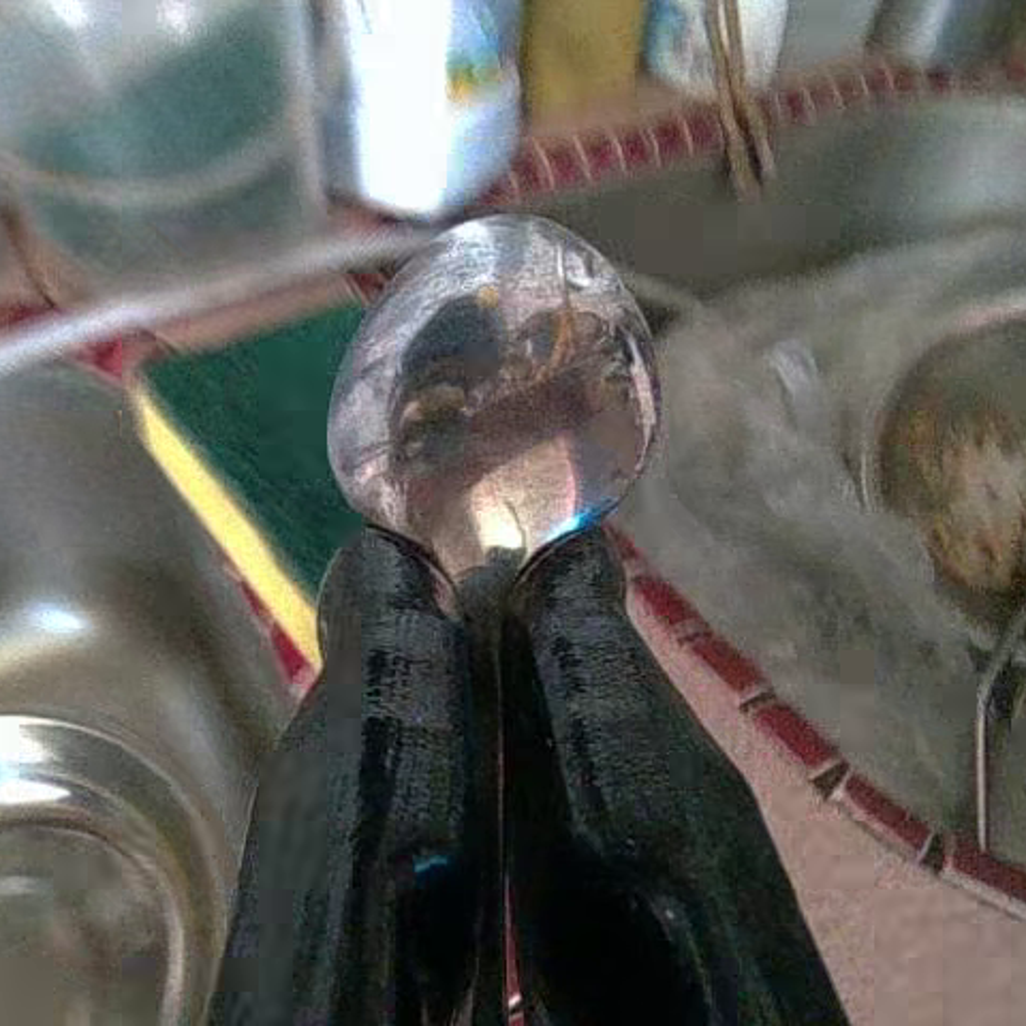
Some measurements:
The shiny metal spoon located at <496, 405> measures 1.5 in across.
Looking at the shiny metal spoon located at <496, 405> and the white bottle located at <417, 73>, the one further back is the white bottle.
